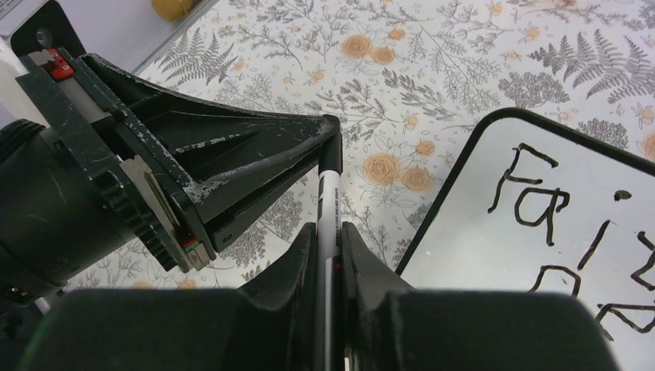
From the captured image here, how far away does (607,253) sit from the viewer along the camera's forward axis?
187mm

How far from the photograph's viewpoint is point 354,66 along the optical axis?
432mm

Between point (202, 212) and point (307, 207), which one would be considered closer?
point (202, 212)

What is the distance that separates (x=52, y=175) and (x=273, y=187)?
8.5 cm

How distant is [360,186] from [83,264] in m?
0.275

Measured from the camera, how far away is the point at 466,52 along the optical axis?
41.5 centimetres

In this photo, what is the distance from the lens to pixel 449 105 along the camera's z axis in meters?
0.392

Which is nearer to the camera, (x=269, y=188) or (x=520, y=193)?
(x=269, y=188)

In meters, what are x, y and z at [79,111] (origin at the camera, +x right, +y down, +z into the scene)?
(-0.091, -0.028, 0.120)

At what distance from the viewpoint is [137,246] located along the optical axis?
38.5cm

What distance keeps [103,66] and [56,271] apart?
8.9 cm

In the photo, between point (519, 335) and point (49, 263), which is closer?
point (519, 335)

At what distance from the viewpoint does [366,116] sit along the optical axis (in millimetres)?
403

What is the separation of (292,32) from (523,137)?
37.8 centimetres

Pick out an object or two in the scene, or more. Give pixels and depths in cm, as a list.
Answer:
- white marker (327, 202): 14.2 cm

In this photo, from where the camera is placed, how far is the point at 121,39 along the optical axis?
0.528 m

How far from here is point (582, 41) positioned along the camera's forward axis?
15.61 inches

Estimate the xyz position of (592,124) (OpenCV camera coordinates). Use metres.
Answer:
(0.283, -0.070, 0.357)
